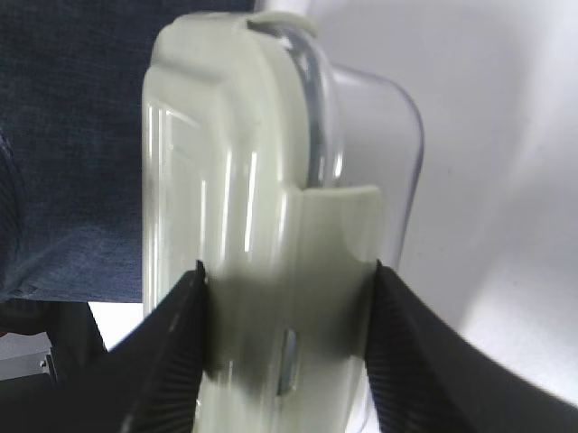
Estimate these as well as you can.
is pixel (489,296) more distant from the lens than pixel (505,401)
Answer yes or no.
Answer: Yes
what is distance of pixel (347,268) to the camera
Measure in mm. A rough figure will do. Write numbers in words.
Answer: Ninety-three millimetres
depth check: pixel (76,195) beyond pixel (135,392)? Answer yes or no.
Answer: Yes
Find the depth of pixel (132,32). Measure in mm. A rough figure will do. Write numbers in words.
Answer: One hundred eighty-three millimetres
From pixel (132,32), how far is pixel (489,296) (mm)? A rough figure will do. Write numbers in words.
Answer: One hundred sixty-five millimetres
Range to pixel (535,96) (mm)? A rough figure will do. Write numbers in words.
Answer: One hundred nineteen millimetres
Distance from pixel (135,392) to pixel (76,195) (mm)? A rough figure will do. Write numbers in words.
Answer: One hundred thirty-four millimetres
